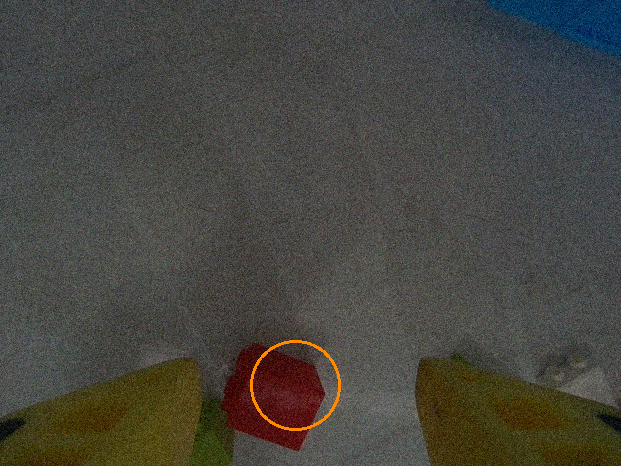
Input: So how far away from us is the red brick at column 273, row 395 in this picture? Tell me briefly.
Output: 0.179 m from the camera.
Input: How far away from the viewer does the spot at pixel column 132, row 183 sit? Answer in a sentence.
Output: Its depth is about 0.194 m.
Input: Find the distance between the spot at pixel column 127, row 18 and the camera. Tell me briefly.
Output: About 0.187 m.
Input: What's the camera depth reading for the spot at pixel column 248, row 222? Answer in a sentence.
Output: The camera is 0.203 m from the spot at pixel column 248, row 222.
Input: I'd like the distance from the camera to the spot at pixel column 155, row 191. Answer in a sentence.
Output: The camera is 0.195 m from the spot at pixel column 155, row 191.
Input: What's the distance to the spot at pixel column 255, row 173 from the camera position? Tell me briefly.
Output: Looks like 0.201 m.
